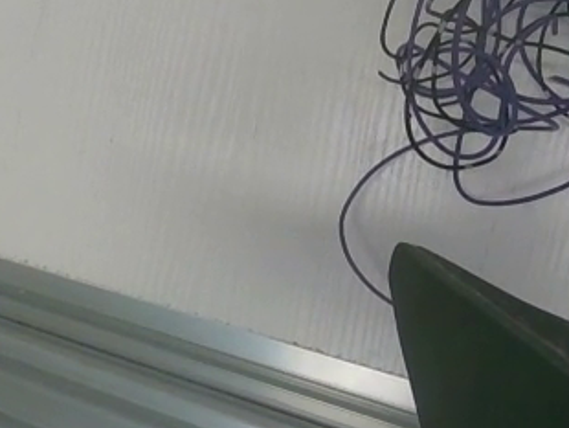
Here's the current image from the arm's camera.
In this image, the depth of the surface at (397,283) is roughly 151 mm.
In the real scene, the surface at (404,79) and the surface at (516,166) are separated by 57 mm, point to point.
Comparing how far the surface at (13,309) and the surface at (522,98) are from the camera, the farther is the surface at (13,309).
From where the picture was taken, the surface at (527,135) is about 300 mm away.
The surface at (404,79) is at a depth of 310 mm.
